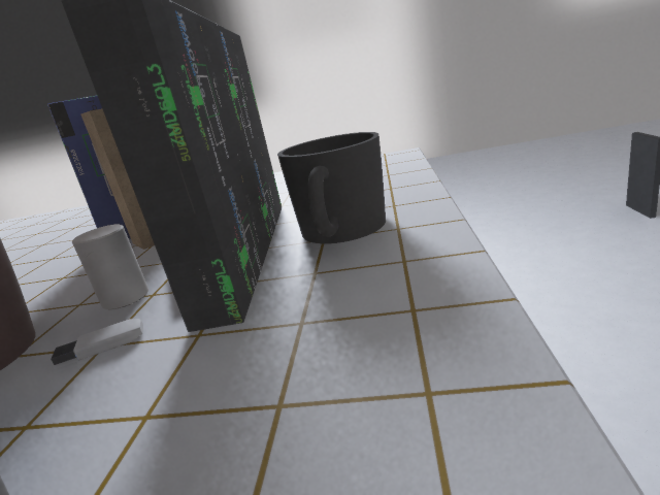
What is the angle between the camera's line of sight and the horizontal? 22 deg
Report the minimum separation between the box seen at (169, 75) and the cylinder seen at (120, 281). 4.9 centimetres
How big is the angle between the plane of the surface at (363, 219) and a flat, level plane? 86 deg
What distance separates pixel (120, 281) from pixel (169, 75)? 14.7 centimetres
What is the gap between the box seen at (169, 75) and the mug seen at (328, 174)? 2.1 centimetres
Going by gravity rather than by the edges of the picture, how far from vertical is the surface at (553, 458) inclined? 90 deg
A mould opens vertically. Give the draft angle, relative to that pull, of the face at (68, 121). 10 deg
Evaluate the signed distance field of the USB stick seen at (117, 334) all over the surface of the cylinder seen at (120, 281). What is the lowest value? 3.6 centimetres
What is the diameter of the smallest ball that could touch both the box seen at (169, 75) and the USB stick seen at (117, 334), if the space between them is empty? 2.8 centimetres
